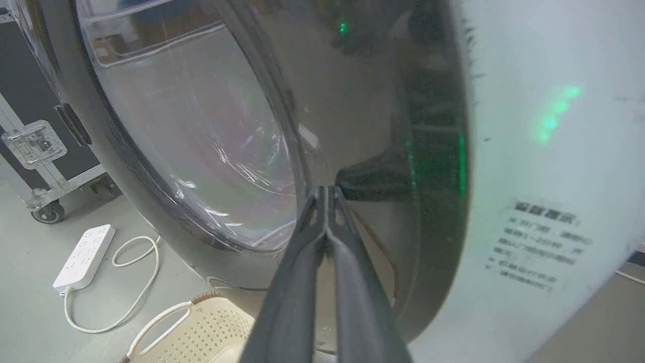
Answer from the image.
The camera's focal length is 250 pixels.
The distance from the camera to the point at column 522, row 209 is 9.7 cm.
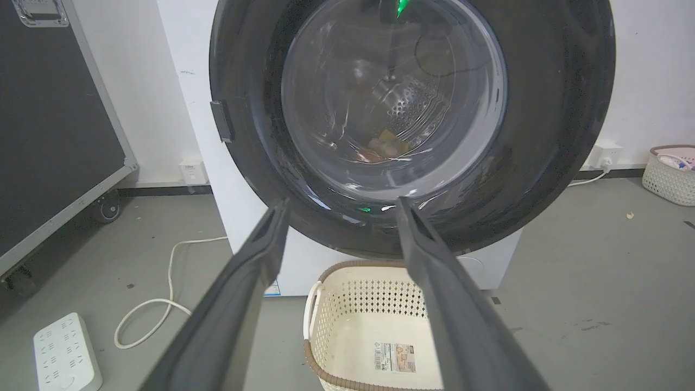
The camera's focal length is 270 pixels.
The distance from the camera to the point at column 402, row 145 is 48.3 cm.
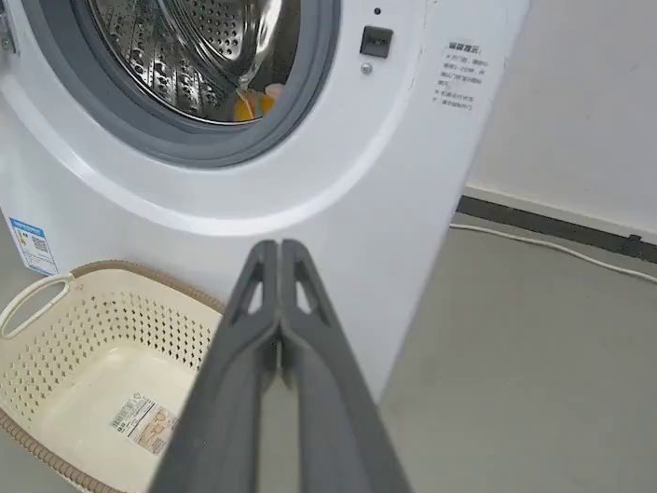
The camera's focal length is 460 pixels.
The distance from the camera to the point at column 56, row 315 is 55.6 cm.
